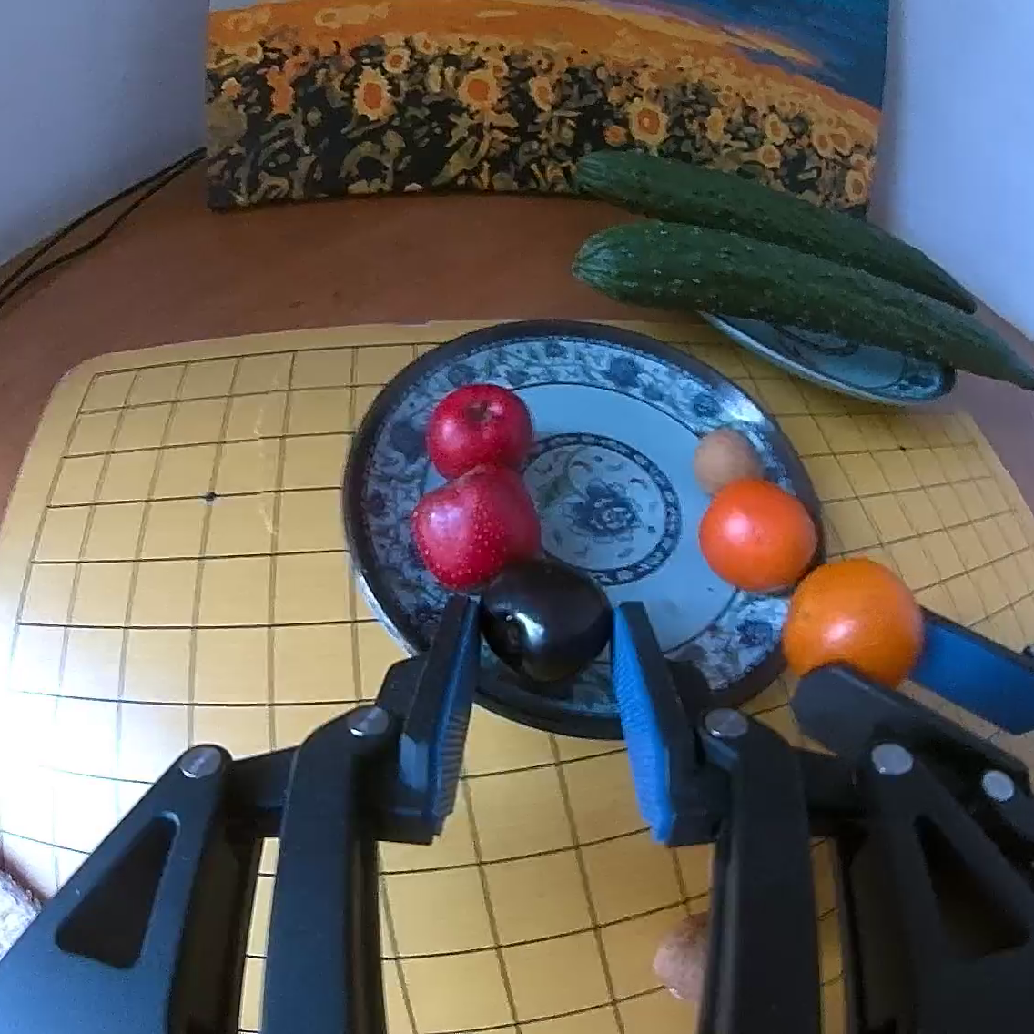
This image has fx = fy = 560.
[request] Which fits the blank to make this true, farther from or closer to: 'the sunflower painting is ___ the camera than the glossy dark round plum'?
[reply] farther from
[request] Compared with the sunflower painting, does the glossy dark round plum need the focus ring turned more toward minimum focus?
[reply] yes
